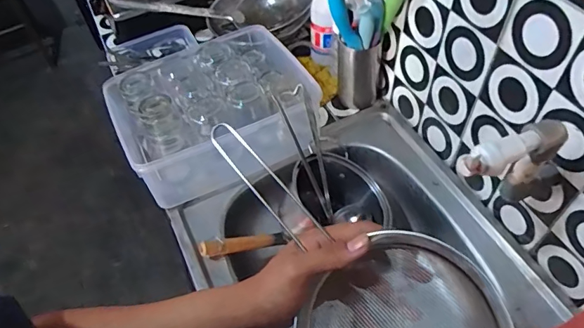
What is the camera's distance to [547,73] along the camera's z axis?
21.98 inches

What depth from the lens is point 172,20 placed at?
3.459ft

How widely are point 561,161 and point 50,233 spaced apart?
6.295 ft

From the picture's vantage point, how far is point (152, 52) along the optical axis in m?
1.140

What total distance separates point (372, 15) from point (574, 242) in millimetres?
475

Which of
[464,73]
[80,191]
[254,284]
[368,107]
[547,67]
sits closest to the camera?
[254,284]

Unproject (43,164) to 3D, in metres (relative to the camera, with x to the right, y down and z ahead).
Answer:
(-1.125, 0.000, 1.983)

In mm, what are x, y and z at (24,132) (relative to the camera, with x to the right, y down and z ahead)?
(-1256, -148, 2052)

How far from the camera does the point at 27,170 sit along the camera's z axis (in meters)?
1.966

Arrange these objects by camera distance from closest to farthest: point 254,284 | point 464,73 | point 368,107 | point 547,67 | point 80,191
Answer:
point 254,284 < point 547,67 < point 464,73 < point 368,107 < point 80,191

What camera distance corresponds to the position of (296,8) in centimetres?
112.0

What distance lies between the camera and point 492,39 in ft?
2.052

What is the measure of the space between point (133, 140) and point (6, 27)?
5.900 ft

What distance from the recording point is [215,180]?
0.833 metres

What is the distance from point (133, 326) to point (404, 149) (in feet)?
2.130

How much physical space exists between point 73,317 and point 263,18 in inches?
36.47

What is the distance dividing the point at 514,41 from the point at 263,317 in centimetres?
49.1

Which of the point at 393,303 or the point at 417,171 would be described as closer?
the point at 393,303

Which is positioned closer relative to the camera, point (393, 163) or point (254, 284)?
point (254, 284)

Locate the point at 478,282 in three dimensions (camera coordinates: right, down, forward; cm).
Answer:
(13.4, 8.5, 31.4)

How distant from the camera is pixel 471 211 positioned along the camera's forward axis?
0.789 metres

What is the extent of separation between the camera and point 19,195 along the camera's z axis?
190.8 centimetres

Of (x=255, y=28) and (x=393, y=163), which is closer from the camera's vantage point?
(x=393, y=163)
